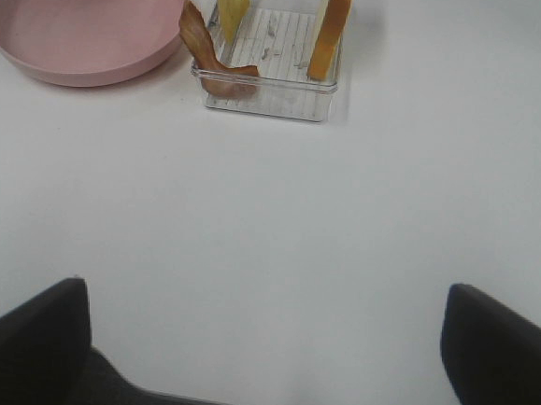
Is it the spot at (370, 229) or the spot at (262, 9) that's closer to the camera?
The spot at (370, 229).

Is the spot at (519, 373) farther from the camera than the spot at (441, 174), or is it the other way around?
The spot at (441, 174).

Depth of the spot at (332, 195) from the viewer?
398 mm.

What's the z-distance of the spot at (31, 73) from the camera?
446 mm.

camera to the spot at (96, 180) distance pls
402 mm.

